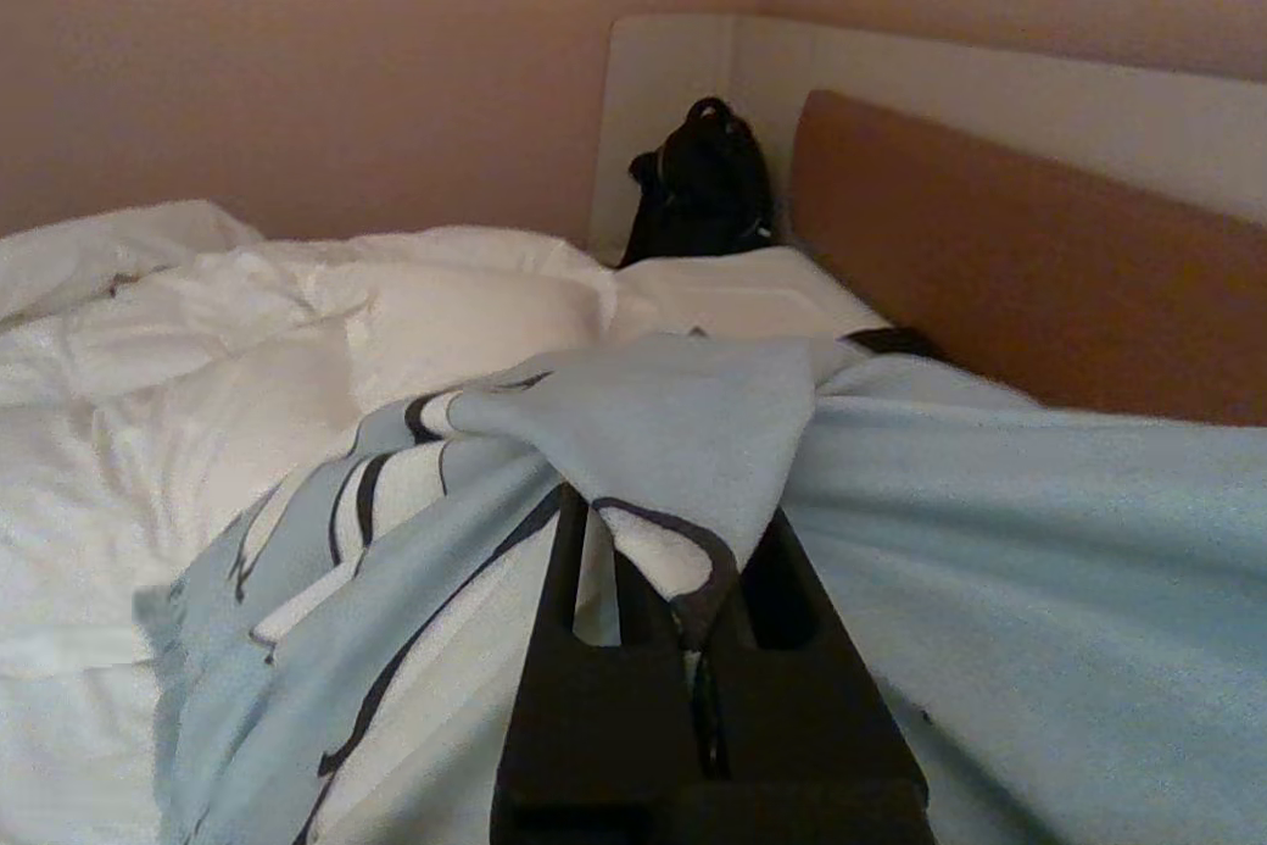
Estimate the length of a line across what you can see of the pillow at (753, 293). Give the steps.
Physical size ~ 41.8 cm
Opposite edges: (618, 296), (850, 291)
Apparent size = sqrt((850 - 618)**2 + (296 - 291)**2) = 232 px
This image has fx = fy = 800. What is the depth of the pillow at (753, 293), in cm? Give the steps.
Depth = focal length * physical size / apparent size = 800 * 41.8 / 232 = 144.1 cm
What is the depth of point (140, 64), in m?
1.811
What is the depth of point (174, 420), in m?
0.915
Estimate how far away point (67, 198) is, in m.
1.920
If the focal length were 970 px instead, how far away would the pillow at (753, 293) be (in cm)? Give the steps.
Depth = focal length * physical size / apparent size = 970 * 41.8 / 232 = 174.8 cm
